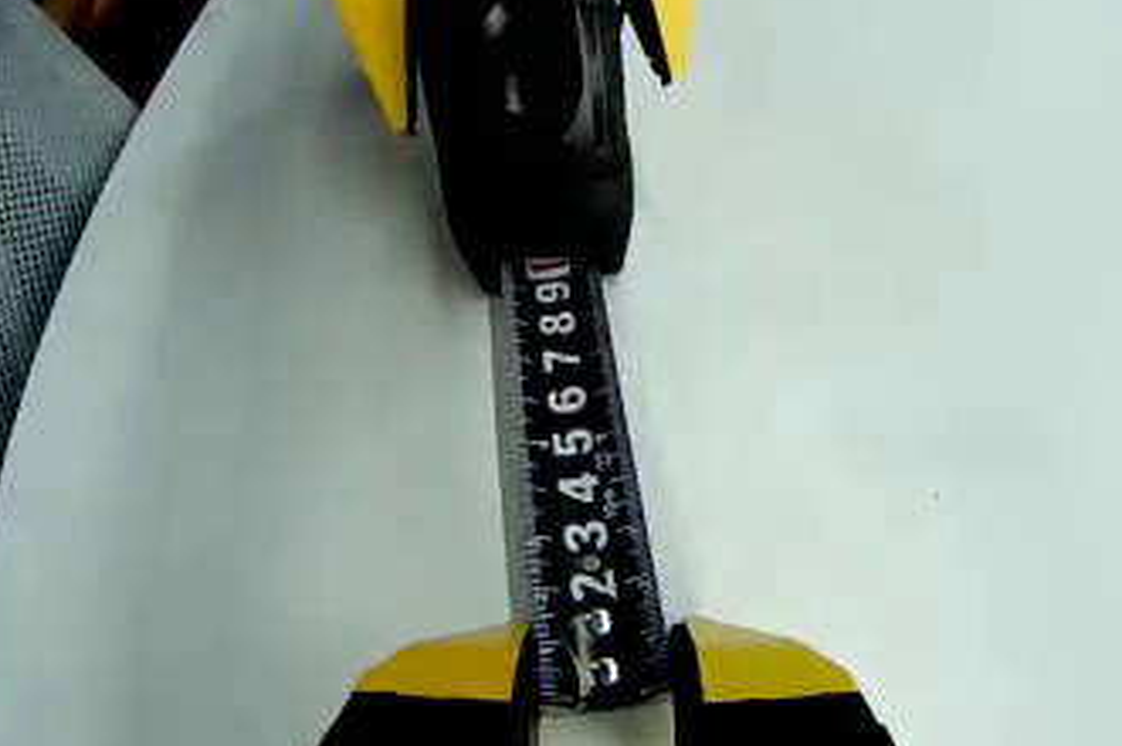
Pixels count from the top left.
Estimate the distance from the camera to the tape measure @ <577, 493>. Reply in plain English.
135 mm, roughly.
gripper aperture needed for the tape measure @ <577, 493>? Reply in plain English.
About 24 mm.
